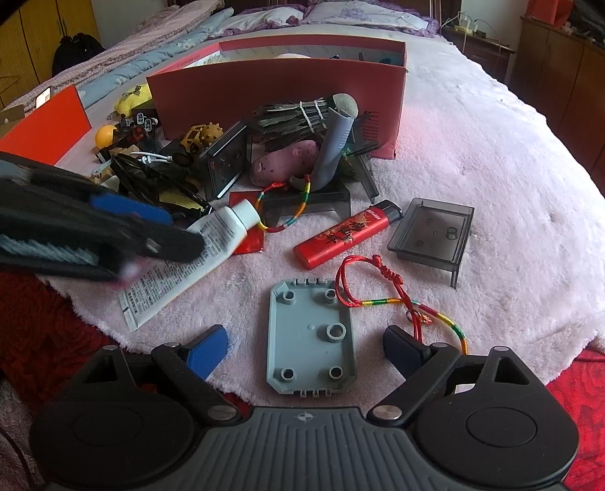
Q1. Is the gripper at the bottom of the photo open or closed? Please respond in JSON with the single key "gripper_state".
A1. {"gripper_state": "open"}

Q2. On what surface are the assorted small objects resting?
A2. The objects are resting on a pale, fluffy blanket spread over a bed.

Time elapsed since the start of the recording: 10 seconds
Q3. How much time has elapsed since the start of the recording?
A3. 10 seconds

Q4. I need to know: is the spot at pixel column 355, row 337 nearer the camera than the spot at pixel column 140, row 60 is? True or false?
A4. true

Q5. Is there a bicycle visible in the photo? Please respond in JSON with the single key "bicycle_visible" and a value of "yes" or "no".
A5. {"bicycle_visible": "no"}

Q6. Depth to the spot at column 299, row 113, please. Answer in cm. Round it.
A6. 20

